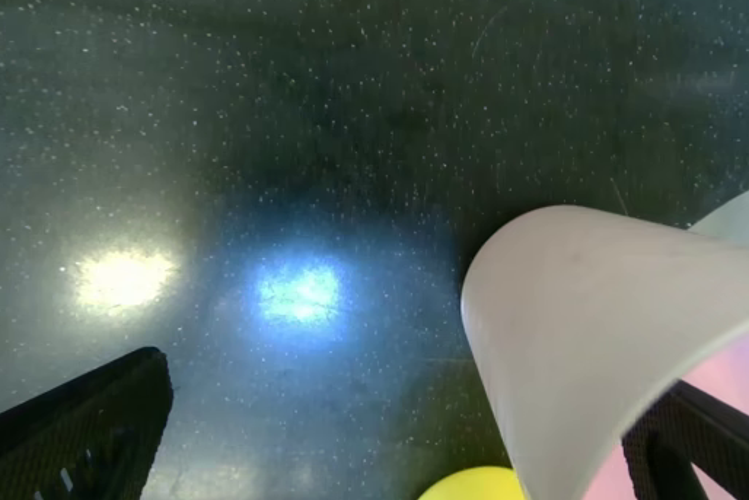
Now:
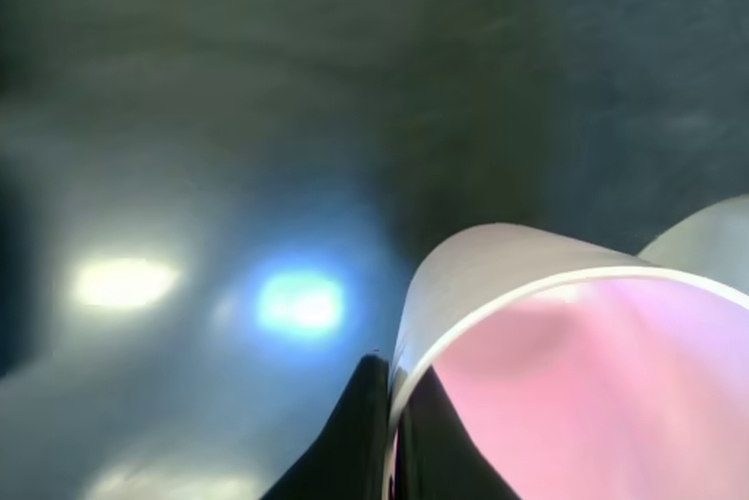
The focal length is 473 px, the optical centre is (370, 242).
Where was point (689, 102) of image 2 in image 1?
[737, 29]
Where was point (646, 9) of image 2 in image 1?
out of view
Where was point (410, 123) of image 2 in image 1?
[342, 74]
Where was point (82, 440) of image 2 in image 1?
out of view
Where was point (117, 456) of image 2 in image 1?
out of view
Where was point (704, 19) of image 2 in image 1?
out of view
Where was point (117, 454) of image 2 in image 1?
out of view
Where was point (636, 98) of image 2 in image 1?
[661, 26]
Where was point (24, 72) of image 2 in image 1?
out of view
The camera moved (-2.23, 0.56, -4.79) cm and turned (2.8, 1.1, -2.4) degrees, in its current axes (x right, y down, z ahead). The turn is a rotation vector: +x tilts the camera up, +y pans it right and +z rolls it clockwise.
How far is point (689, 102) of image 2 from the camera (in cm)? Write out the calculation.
In image 1: (737, 29)
Lens distortion: small
Without the rotation = (737, 29) rotated by (-2.8, -1.1, 2.4) degrees = (724, 74)
Shift in x = 724 - 689 = 35 px
Pixels from centre = 724 - 370 = 354 px
Depth = (focal length * move right - pixels from centre * move ahead) / shift = (473 * (-2.23) - 354 * (-4.79)) / 35 = (-1054.79 - (-1695.66)) / 35 = 640.87 / 35 = 18.3 cm
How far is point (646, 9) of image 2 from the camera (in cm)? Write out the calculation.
In image 1: out of view, so can't triangulate
Estimated depth: about 17.4 cm
